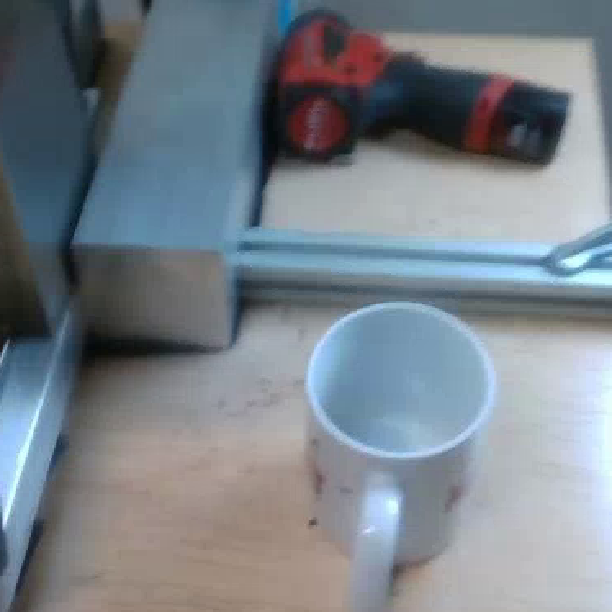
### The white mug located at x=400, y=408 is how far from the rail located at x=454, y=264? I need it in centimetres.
About 11.2 centimetres, straight-line.

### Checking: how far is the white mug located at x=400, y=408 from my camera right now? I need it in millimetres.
Somewhere near 489 millimetres.

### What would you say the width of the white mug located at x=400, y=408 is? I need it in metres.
Probably around 0.070 metres.

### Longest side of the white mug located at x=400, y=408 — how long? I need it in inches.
I'd guess 4.9 inches.

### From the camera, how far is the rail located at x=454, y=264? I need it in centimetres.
Roughly 56.9 centimetres from the viewpoint.

